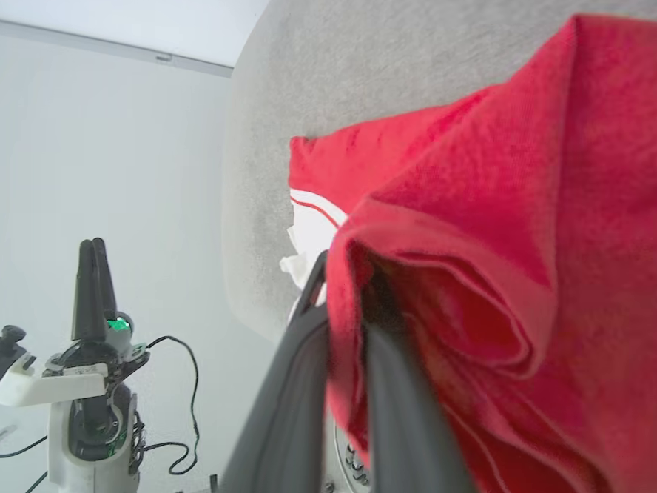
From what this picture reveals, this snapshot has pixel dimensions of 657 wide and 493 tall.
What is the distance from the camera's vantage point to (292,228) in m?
0.390

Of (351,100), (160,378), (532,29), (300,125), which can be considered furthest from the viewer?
(160,378)

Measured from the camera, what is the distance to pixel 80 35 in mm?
886

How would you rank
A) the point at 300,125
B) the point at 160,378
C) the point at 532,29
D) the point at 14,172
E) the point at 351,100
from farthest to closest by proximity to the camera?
the point at 160,378 > the point at 14,172 > the point at 300,125 > the point at 351,100 > the point at 532,29

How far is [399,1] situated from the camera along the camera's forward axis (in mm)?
232

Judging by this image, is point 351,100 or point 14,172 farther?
point 14,172

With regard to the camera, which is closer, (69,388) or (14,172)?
(69,388)

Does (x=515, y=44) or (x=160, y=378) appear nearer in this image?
(x=515, y=44)

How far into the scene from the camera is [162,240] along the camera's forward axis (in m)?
0.916

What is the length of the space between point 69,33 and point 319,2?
901 mm

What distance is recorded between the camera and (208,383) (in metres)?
0.996

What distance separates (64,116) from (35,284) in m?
0.385

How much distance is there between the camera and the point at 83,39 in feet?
3.013

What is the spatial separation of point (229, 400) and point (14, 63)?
95.1 cm

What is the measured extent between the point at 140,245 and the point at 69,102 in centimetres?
36.6

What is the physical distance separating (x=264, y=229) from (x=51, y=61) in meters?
0.746

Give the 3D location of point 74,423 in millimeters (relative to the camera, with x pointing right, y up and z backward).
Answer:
(-220, -153, -314)

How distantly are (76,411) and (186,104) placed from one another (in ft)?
2.957

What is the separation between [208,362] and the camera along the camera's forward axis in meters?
0.982

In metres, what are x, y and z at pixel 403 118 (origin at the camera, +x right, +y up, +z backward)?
(0.047, 0.080, -0.222)

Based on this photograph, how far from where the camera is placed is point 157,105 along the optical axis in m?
0.980

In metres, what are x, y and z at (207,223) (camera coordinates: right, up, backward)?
(-0.313, 0.062, -0.942)

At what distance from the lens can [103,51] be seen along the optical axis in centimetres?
94.2
